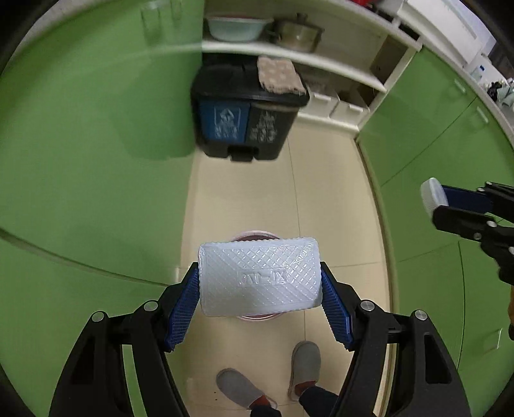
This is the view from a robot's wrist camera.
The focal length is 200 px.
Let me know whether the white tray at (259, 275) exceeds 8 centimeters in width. No
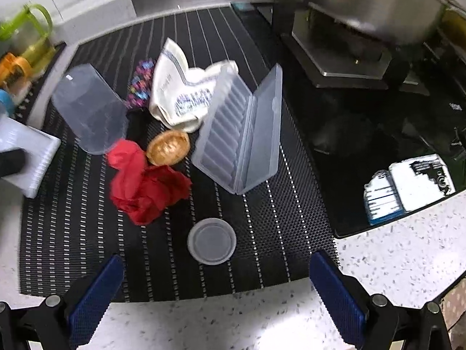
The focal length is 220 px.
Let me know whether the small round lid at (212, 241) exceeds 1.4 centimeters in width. Yes
